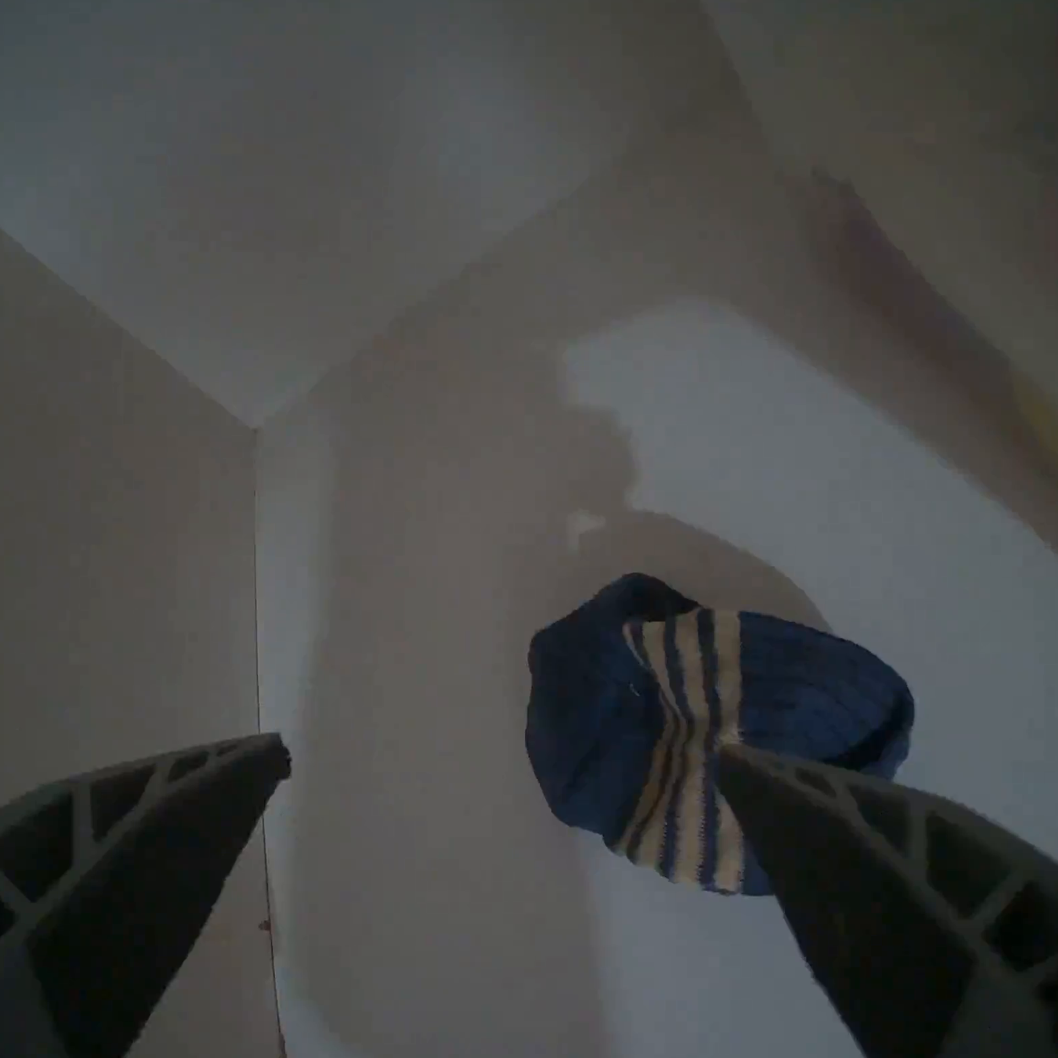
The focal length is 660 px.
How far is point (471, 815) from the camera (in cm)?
28.0
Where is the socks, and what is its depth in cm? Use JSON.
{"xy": [714, 692], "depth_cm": 18.6}
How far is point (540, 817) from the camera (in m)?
0.262
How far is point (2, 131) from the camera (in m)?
0.329
